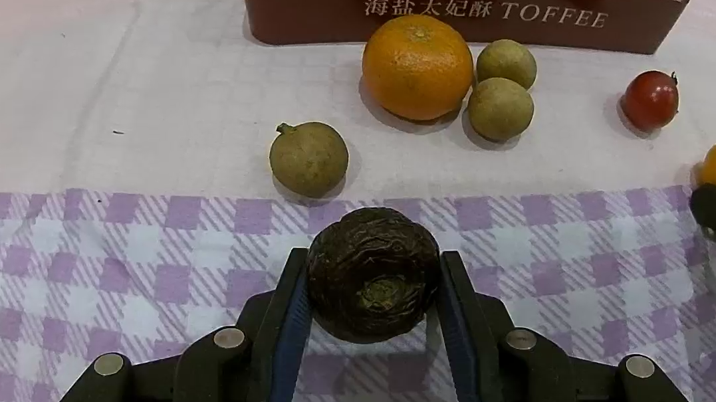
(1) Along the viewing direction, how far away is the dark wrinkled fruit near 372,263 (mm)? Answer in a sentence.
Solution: Seen from the camera, the dark wrinkled fruit near 372,263 lies at a depth of 103 mm.
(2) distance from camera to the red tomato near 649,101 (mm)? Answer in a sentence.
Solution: Relative to the camera, the red tomato near 649,101 sits at a depth of 154 mm.
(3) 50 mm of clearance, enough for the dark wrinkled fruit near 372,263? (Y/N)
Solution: Y
